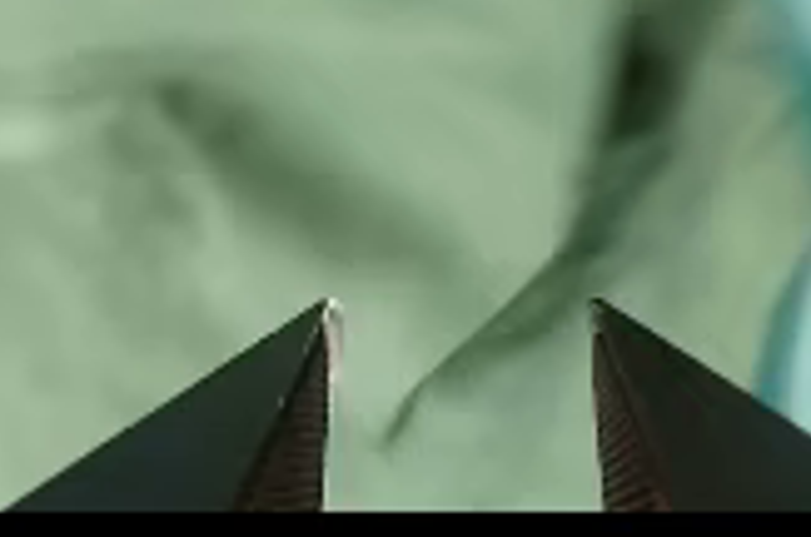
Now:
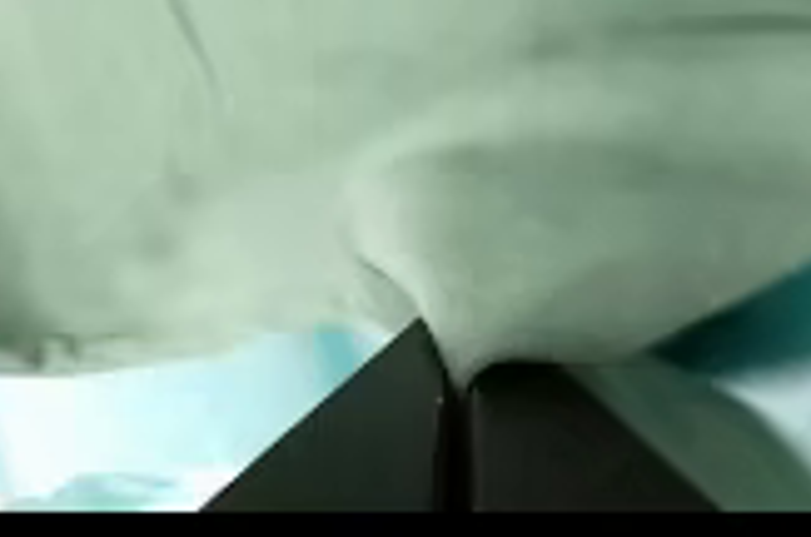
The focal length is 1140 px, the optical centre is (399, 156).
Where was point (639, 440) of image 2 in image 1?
on the gripper
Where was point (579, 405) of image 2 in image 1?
on the gripper
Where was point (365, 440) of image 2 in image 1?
on the gripper
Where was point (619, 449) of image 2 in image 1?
on the gripper
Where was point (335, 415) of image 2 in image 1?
on the gripper
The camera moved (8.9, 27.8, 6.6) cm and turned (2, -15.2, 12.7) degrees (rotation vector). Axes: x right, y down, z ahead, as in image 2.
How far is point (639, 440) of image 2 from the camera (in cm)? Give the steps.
Same point in image 1: it moves with the camera, so can't triangulate
Depth by eye: about 12.3 cm
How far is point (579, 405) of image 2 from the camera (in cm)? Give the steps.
Same point in image 1: it moves with the camera, so can't triangulate
Depth by eye: about 13.1 cm
